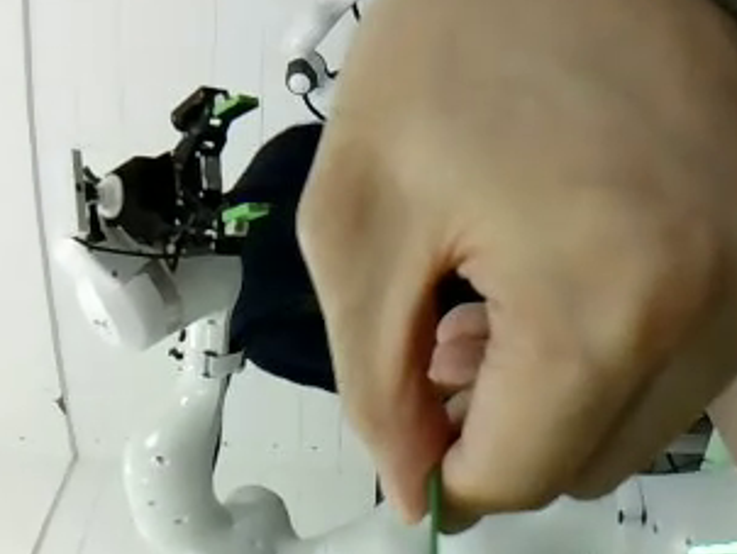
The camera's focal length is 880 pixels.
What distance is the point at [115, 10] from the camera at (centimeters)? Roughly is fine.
290cm
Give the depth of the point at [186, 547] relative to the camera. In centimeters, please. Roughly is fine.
100cm
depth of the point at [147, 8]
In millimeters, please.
2897mm
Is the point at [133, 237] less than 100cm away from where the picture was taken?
yes
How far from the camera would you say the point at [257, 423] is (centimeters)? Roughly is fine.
364cm
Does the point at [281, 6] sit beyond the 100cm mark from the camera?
yes
